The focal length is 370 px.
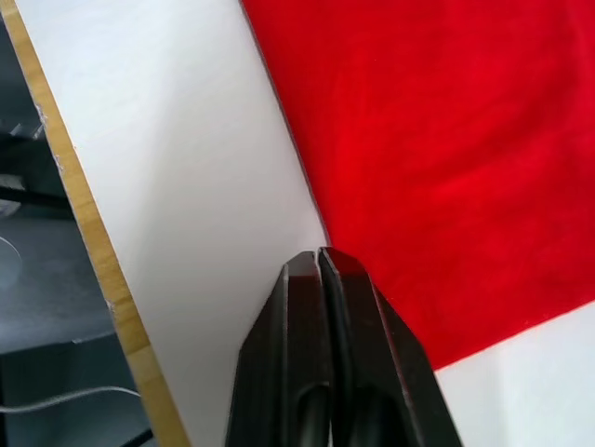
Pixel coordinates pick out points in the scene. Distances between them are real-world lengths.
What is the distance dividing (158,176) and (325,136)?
0.053m

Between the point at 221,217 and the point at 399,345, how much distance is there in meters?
0.063

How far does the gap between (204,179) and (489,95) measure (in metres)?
0.094

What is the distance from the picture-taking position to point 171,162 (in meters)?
0.113

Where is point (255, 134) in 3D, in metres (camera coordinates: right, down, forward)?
(-0.013, -0.027, 0.115)

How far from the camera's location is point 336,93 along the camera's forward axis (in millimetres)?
115

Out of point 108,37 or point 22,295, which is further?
point 22,295

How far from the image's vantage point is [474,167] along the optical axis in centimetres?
11.1

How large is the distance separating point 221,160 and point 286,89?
3.2 centimetres

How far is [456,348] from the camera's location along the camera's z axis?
99mm

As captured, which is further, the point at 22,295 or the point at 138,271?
the point at 22,295

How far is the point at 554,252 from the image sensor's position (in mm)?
107

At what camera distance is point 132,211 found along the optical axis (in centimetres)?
10.8

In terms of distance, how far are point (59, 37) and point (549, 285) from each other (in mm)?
173

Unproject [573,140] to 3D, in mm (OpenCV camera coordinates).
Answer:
(84, -25, 111)

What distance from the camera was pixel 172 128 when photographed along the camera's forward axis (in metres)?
0.116

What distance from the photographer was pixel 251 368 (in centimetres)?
6.1

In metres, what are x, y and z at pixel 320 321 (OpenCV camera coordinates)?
(0.004, 0.018, 0.066)

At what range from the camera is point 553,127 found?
0.367ft

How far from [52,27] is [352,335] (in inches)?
5.43

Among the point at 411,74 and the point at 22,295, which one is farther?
the point at 22,295
